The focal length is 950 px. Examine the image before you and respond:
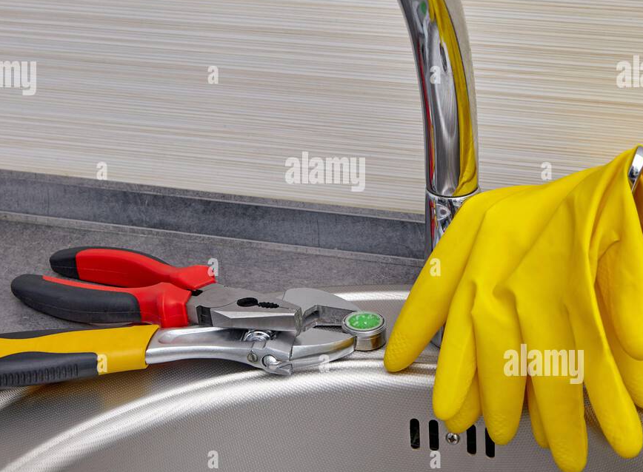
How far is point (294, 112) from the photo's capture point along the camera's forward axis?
2.46ft

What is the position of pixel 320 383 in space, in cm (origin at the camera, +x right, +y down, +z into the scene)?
(0, 10, 65)

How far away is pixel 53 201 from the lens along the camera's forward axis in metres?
0.85

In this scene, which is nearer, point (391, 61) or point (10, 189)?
point (391, 61)

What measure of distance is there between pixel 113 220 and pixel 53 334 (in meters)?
0.21

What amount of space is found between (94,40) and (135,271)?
0.21 metres

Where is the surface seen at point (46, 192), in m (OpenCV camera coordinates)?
(-0.25, -0.04, 0.85)

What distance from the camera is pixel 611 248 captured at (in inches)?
21.7

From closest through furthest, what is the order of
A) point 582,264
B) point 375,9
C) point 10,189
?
point 582,264 < point 375,9 < point 10,189

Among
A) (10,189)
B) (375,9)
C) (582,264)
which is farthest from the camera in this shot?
(10,189)

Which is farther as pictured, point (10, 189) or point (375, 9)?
point (10, 189)

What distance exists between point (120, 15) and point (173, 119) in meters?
0.09

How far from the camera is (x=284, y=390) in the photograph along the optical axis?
64 cm

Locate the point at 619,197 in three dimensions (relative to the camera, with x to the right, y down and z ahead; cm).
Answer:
(17, -2, 54)

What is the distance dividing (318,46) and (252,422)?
0.94ft

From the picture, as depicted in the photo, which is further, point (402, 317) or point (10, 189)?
point (10, 189)

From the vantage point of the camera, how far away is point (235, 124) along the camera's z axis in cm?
77

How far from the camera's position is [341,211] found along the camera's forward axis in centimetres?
77

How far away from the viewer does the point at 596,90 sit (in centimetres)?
67

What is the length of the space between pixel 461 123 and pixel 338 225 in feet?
0.68

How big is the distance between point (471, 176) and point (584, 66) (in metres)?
0.13

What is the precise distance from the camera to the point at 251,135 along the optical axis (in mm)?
771

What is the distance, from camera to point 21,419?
0.62m
